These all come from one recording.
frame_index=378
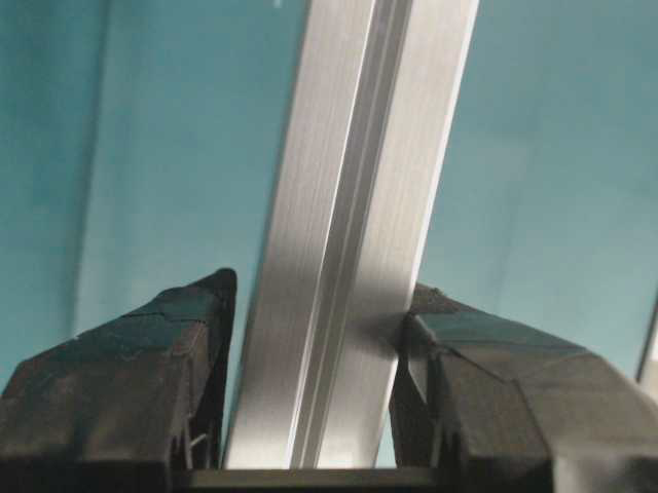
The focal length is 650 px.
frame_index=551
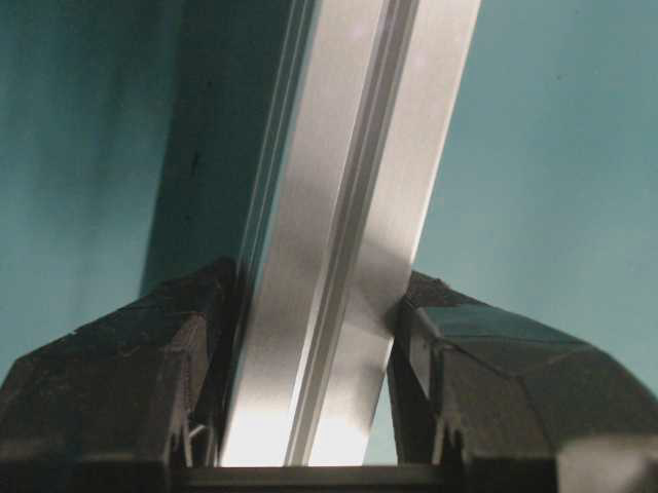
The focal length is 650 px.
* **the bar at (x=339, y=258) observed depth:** 12 cm
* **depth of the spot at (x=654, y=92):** 19 cm
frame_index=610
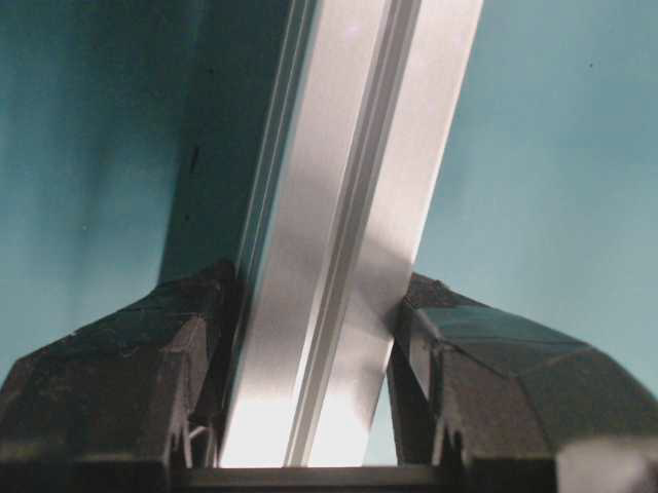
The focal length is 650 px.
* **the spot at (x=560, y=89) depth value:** 18 cm
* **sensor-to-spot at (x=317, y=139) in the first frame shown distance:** 11 cm
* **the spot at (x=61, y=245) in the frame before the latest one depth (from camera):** 16 cm
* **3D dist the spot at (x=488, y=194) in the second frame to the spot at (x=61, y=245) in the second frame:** 12 cm
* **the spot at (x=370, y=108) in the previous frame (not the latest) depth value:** 11 cm
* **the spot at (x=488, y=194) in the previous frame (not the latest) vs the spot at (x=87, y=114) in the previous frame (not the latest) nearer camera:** the spot at (x=87, y=114) in the previous frame (not the latest)
